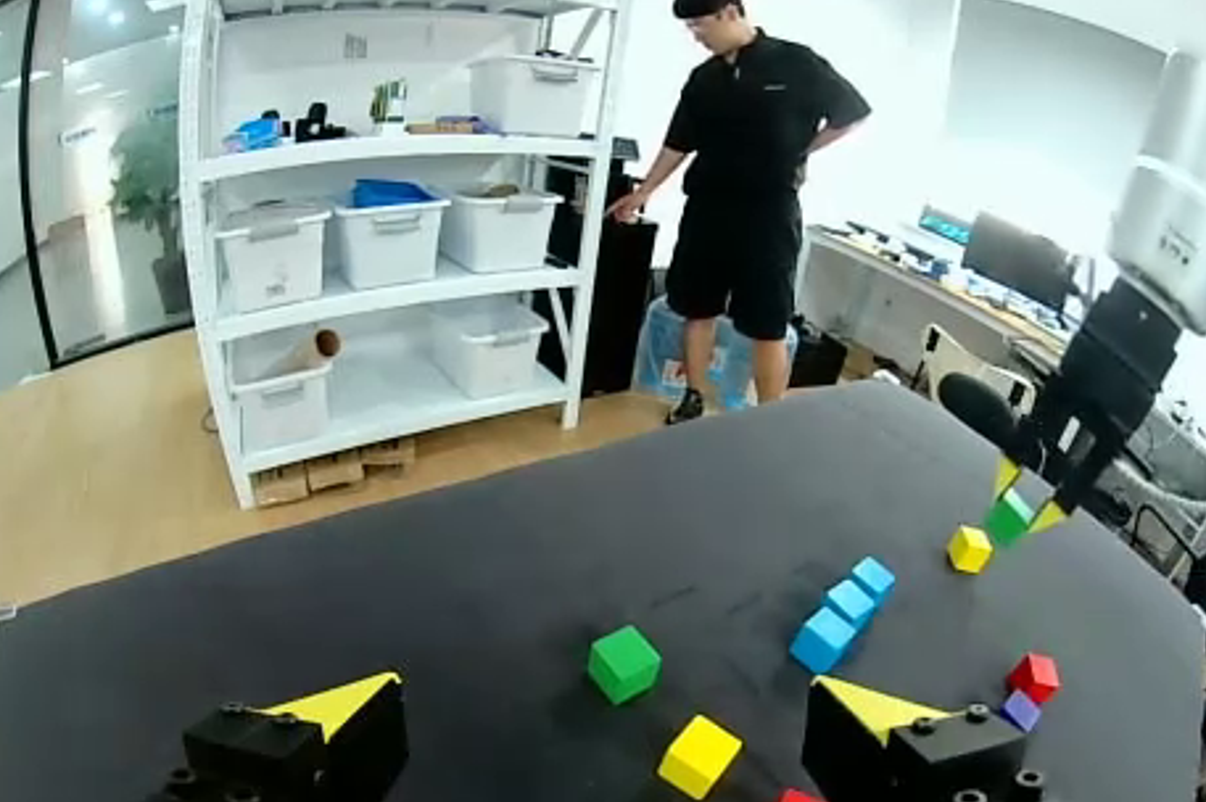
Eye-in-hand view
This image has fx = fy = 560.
Consider the light-blue cube at pixel column 827, row 634. Is the green cube at pixel column 621, row 660 to its right or its left in the image?
A) left
B) right
=> A)
To head to the yellow cube at pixel column 698, row 758, should the light-blue cube at pixel column 827, row 634 move down or up in the image?
A) down
B) up
=> A)
In this gripper camera view, is the green cube at pixel column 621, row 660 narrow enough to fit between fingers that open to 21 mm?
A) Yes
B) No
=> B)
In the wrist camera's frame, what's the left/right, up/down and forward/back translation from the green cube at pixel column 621, row 660 to the yellow cube at pixel column 698, row 758?
A) right: 38 mm, then down: 40 mm, then back: 47 mm
B) right: 38 mm, then up: 40 mm, then back: 47 mm
C) left: 38 mm, then down: 40 mm, then back: 47 mm
D) left: 38 mm, then up: 40 mm, then back: 47 mm
=> A)
